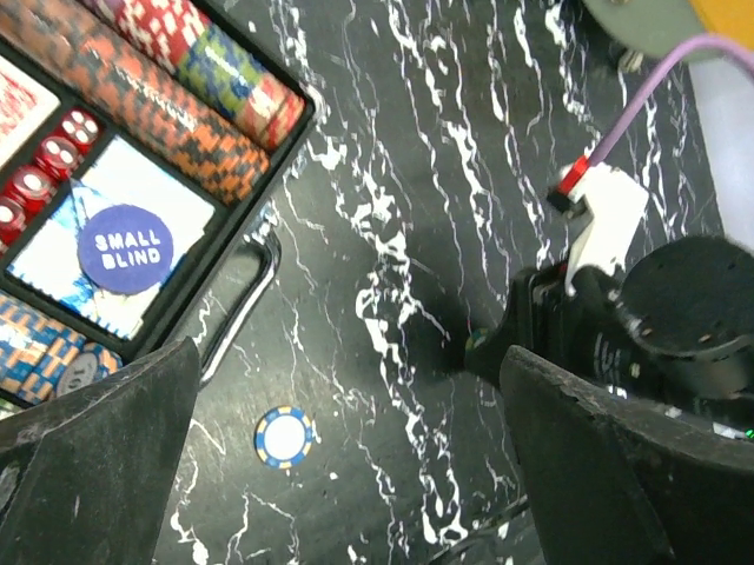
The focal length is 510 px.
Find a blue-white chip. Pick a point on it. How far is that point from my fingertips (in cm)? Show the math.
Where the fingertips would meet: pixel (345, 348), depth ≈ 14.9 cm
Blue-white chip: pixel (284, 430), depth ≈ 33.9 cm
Forward = object depth − fingertip depth = 33.9 − 14.9 = 19.0 cm
Right of the fingertips ≈ -4.4 cm
Down from the fingertips ≈ 7.7 cm
Distance = √(forward² + right² + down²) = √(19.0² + (-4.4)² + 7.7²) = 21.0 cm
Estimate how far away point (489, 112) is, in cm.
45.1
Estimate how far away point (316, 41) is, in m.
0.37
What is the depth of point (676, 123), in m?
0.60
